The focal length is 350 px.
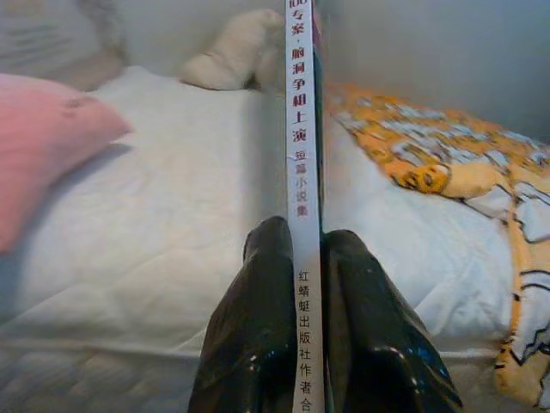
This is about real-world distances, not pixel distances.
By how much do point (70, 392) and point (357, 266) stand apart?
494mm

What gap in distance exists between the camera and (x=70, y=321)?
0.393 metres

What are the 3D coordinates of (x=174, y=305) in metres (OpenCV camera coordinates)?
(-0.124, 0.116, 0.415)

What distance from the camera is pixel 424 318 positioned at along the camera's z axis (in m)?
0.472

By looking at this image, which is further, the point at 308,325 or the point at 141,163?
the point at 141,163

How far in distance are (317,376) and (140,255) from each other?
397 mm

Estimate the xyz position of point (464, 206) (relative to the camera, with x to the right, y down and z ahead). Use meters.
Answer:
(0.365, -0.001, 0.685)

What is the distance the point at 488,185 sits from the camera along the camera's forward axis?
685 millimetres

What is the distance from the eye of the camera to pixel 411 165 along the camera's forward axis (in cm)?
79.8

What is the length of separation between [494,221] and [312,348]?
69.0 cm

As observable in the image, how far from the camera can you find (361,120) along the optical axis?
1.139 meters

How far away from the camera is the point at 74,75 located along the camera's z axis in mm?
957

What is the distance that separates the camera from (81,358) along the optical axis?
0.408m

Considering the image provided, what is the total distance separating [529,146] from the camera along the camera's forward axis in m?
1.168

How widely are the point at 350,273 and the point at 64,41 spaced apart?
1.131m

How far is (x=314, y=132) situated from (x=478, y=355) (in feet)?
1.771

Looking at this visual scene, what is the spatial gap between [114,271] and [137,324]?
0.068 metres

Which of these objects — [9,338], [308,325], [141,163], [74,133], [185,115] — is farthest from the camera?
[185,115]

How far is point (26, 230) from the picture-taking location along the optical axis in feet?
1.366

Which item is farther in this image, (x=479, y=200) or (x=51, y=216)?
(x=479, y=200)

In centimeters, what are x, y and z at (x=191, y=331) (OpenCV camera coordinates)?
(-10.5, 14.8, 41.8)

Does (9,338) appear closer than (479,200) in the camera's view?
Yes

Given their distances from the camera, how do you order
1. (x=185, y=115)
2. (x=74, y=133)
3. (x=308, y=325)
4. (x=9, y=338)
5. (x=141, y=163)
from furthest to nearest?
(x=185, y=115)
(x=141, y=163)
(x=74, y=133)
(x=9, y=338)
(x=308, y=325)
